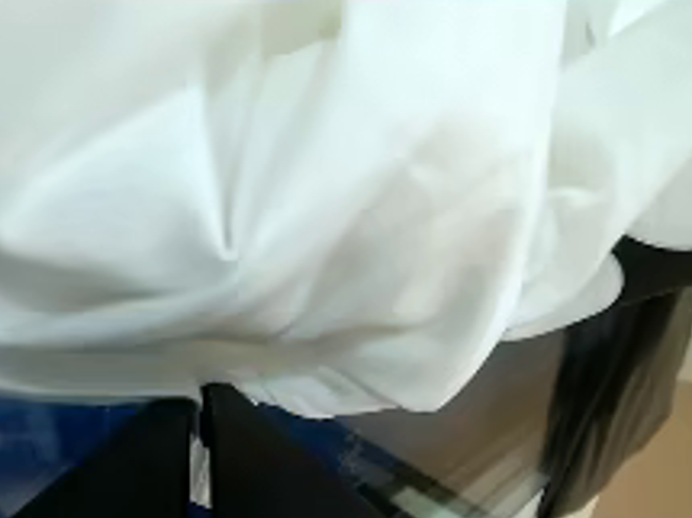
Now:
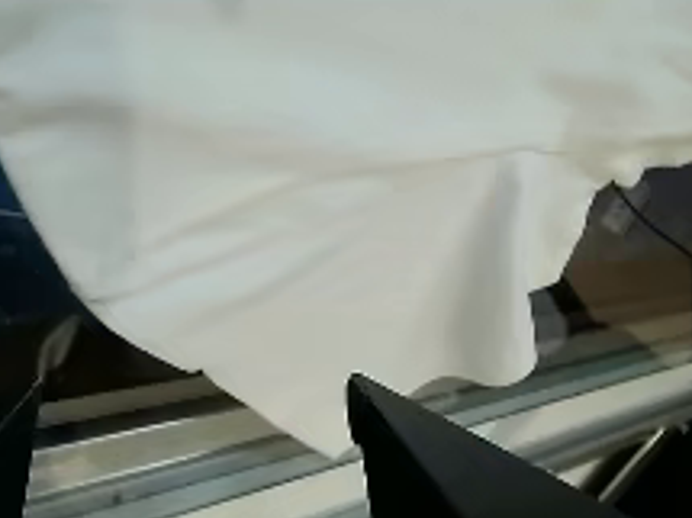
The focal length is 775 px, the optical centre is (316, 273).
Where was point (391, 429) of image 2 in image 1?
on the gripper
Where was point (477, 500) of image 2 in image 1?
on the gripper
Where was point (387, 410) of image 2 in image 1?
on the gripper
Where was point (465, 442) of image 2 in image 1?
on the gripper
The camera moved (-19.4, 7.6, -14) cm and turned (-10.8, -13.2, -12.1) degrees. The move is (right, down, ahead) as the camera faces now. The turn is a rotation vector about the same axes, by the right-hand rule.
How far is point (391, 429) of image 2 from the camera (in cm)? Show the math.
Same point in image 1: it moves with the camera, so can't triangulate
Estimated depth ~ 13.8 cm
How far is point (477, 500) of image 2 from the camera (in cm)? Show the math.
Same point in image 1: it moves with the camera, so can't triangulate
Estimated depth ~ 10.9 cm
